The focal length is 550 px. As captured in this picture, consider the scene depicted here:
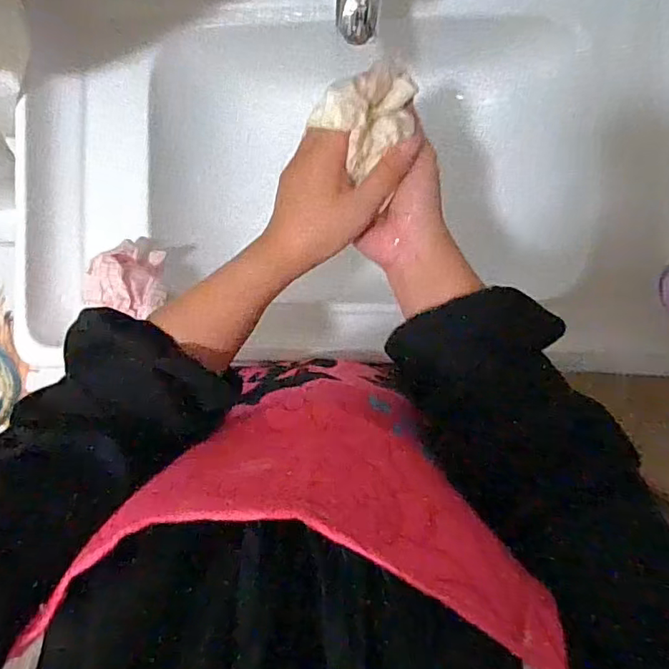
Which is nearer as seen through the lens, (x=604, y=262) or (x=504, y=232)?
(x=604, y=262)

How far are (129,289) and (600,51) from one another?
518 millimetres

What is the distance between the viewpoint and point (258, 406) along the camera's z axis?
385mm

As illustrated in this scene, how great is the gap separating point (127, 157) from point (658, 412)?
567 millimetres

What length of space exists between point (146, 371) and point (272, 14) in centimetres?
46.6

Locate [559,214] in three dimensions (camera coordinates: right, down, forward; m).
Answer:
(0.240, -0.132, 0.606)

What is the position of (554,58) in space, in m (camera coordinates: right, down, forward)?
(0.227, -0.289, 0.574)

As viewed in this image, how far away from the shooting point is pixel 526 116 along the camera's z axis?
61.3 centimetres

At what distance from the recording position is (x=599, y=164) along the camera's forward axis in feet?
1.858

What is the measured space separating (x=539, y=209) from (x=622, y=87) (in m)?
0.138

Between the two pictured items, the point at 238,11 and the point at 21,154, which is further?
the point at 238,11

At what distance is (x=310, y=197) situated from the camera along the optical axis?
15.22 inches

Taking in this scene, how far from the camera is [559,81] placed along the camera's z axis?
1.897ft

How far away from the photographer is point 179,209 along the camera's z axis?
610 millimetres

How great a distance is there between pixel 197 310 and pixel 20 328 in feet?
0.915

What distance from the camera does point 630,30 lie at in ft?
1.761

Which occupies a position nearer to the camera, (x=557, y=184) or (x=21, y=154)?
(x=21, y=154)

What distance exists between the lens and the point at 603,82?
55.3 cm

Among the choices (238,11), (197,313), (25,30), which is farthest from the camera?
(238,11)

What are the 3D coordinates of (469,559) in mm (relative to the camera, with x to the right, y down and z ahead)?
(55, 93, 239)

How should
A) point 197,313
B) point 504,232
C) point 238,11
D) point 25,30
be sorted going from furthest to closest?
1. point 504,232
2. point 238,11
3. point 25,30
4. point 197,313

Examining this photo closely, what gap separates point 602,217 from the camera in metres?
0.572
